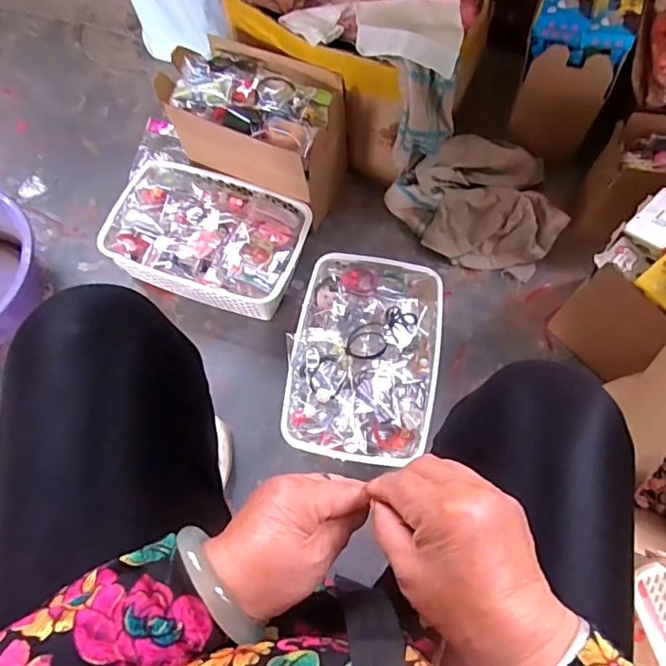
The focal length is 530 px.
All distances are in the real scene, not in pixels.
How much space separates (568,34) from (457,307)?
44.0 cm

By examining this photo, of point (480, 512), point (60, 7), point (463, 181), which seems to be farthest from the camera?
point (60, 7)

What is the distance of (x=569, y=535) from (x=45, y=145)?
1.062m

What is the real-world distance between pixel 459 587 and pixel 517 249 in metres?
0.716

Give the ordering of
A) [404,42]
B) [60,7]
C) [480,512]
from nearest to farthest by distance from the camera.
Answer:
[480,512] → [404,42] → [60,7]

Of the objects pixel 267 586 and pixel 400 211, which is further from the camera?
pixel 400 211

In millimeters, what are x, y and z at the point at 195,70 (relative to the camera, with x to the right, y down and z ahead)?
(-204, -388, 786)

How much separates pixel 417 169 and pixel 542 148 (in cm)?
23.6

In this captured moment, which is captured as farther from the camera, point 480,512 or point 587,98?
point 587,98

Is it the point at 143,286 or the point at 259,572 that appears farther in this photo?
the point at 143,286

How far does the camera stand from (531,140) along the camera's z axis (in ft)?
3.065

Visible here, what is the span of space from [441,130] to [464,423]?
54.6cm

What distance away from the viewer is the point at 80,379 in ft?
1.222

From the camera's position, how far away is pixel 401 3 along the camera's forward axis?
748mm

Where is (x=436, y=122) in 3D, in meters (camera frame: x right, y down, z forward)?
(0.157, -0.320, 0.806)

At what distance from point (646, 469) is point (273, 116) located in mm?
632

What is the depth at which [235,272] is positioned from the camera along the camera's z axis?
0.790 m

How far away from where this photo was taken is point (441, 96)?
0.781 meters

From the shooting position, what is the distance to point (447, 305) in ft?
2.917

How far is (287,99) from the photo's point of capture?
751mm

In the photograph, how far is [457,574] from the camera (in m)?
0.262

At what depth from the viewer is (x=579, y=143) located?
923 mm

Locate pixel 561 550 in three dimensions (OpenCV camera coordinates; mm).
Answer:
(162, 154, 375)
